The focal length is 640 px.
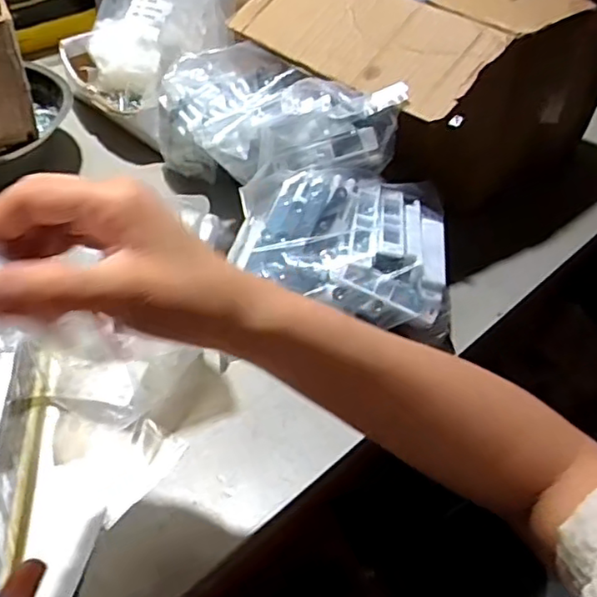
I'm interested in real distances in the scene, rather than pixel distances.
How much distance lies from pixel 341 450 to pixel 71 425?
0.648ft

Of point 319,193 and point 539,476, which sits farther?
point 319,193

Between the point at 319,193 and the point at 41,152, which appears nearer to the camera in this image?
the point at 319,193

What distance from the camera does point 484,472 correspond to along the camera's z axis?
14.65 inches

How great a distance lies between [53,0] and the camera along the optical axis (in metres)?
0.877

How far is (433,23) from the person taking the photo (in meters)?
0.578

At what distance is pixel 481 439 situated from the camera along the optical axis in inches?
14.35

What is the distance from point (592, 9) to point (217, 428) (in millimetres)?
492

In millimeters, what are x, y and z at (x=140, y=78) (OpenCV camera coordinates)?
(-191, -265, 761)

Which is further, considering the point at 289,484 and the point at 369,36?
the point at 369,36

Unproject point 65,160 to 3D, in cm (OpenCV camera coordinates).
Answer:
(-27.2, -16.1, 73.8)

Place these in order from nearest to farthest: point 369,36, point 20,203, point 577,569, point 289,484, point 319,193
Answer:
point 20,203 → point 577,569 → point 289,484 → point 319,193 → point 369,36

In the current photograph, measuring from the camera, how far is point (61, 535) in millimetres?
408

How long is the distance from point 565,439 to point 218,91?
0.470m

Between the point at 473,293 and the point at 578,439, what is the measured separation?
22.3 cm

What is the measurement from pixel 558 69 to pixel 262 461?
467 mm

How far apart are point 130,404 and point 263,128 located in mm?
257

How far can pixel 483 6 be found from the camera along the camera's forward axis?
574 mm

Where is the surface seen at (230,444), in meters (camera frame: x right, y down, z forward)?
(-0.050, 0.107, 0.467)

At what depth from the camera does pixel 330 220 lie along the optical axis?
54.1 cm

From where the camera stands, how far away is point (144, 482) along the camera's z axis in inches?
17.24

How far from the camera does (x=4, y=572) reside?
352 mm

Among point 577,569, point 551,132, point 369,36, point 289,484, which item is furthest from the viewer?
point 551,132
